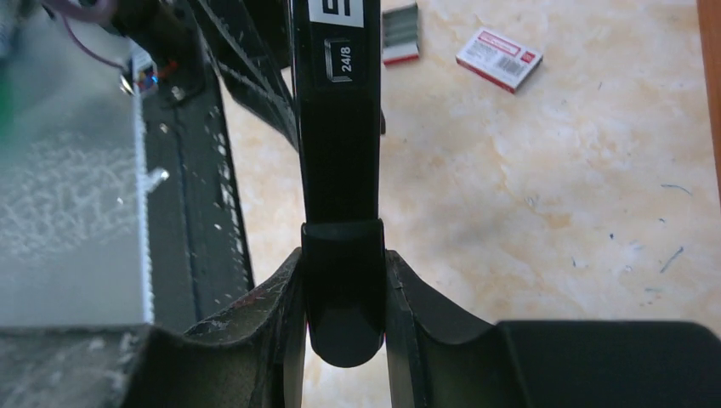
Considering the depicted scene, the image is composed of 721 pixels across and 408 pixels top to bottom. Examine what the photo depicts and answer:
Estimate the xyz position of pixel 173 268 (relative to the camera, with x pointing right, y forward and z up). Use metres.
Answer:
(-0.202, 0.395, -0.067)

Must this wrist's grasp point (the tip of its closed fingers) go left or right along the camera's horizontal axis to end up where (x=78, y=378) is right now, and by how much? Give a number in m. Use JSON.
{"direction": "left", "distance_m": 0.020}

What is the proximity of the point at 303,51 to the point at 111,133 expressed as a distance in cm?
52.4

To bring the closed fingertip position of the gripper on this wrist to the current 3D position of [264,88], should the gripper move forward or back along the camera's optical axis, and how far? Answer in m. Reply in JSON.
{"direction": "forward", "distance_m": 0.041}

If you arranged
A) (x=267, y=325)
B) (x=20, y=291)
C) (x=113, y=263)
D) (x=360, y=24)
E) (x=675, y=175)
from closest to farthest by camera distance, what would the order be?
(x=267, y=325) → (x=360, y=24) → (x=675, y=175) → (x=113, y=263) → (x=20, y=291)

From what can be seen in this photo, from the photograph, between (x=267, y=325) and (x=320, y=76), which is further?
(x=320, y=76)

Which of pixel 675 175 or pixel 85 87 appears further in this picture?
pixel 85 87

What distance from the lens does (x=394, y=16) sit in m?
0.40

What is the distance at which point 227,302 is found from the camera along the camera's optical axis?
36.5 centimetres

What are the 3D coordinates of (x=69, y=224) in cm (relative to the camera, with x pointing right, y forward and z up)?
(-37.8, 47.1, -2.4)

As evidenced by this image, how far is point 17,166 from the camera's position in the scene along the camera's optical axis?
55.1 centimetres

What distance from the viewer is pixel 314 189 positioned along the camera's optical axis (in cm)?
11.4

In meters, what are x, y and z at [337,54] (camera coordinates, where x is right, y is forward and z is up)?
(-0.007, 0.102, 0.042)

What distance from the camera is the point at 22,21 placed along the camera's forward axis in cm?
69.5

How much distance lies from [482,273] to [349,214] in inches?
8.45

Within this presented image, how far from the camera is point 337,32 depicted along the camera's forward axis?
10.1 centimetres

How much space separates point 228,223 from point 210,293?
0.07 meters

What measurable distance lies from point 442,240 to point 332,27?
243mm

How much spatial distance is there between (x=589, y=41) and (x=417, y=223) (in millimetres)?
226

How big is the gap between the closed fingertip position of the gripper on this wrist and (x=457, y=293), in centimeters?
17.9

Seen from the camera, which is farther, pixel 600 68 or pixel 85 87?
pixel 85 87

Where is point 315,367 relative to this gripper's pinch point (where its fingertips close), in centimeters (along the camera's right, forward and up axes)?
(-3.6, 17.0, -12.0)

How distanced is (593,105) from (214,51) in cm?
29.9

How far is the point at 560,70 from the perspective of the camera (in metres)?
0.33

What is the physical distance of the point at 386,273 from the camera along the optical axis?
0.12 m

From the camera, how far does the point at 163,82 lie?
49.3 cm

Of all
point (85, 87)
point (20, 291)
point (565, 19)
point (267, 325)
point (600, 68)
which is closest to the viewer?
point (267, 325)
